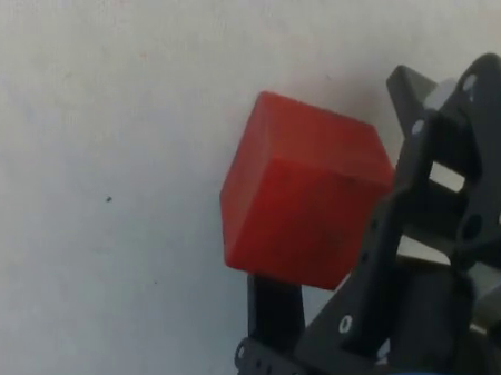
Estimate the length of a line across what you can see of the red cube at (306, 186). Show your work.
Actual size ≈ 6.7 cm
Opposite edges: (276, 278), (331, 112)
Size in the image = √((331 − 276)² + (278 − 112)²) = 175 px
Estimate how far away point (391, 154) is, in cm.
27.9
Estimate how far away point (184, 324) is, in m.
0.33
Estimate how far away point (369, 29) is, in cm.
24.6
